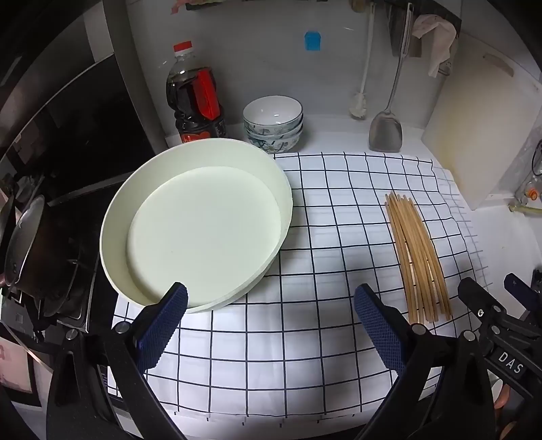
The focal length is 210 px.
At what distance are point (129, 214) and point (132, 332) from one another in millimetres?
317

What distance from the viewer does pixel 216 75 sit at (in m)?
0.335

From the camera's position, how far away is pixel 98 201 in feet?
1.262

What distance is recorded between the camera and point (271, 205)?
31.7cm

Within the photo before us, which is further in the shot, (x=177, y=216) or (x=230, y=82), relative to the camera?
(x=230, y=82)

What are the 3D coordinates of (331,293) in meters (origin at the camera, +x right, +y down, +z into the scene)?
(0.082, 0.092, 0.264)

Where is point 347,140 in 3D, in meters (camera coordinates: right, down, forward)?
(0.184, -0.207, 0.450)

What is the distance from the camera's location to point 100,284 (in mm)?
271

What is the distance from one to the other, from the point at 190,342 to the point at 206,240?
0.475ft

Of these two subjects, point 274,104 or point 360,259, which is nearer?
point 360,259

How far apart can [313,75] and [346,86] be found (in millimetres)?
80

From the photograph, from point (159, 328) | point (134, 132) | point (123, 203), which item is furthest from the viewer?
point (134, 132)

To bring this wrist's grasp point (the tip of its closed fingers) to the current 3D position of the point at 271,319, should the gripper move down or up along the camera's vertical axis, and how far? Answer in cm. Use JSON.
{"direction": "down", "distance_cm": 8.4}

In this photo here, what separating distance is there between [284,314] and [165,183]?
31.0cm

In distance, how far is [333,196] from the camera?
353 millimetres

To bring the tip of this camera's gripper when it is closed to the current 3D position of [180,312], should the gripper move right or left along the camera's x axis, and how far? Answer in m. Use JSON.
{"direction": "left", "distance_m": 0.047}

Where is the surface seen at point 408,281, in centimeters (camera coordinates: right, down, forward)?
(21.0, 8.4, 26.0)

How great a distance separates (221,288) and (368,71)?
1.671 ft

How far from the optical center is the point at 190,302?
0.240 metres

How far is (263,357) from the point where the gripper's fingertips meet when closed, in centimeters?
15.5

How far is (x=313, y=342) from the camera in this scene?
0.228m

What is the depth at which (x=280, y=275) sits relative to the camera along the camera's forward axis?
281 millimetres

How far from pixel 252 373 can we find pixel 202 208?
0.252 meters

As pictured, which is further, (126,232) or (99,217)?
(99,217)

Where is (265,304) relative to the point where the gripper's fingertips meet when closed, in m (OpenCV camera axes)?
(-0.007, 0.067, 0.127)

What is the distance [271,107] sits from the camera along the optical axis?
0.375 metres

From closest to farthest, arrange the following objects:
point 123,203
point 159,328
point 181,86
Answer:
point 159,328 < point 181,86 < point 123,203
